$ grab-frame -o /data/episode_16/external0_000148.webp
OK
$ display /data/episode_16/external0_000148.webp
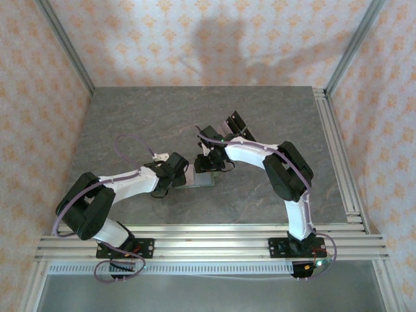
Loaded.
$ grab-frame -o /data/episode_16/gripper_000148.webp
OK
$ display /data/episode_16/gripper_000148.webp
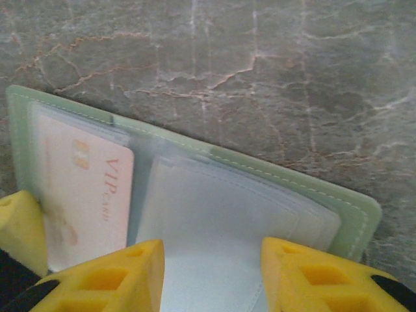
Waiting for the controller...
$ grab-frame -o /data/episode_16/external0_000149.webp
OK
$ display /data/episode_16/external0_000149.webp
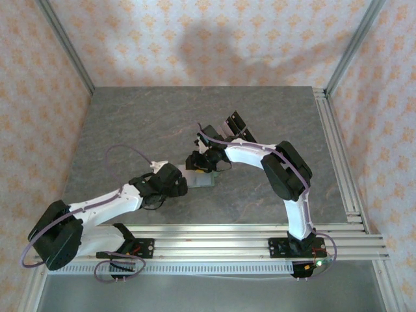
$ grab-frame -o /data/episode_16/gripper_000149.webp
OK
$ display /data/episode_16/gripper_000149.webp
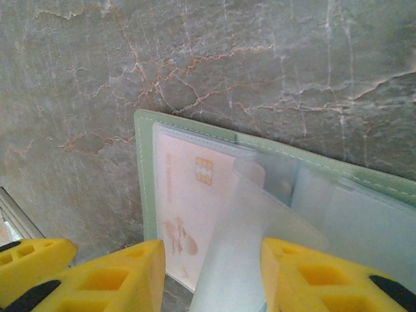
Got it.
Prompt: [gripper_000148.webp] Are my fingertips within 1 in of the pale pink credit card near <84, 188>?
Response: No

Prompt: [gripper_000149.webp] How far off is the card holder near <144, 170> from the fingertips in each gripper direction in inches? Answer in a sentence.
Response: To land the fingertips on the card holder near <144, 170>, translate the gripper 1.4 in to the left, 0.2 in up and 2.0 in forward.

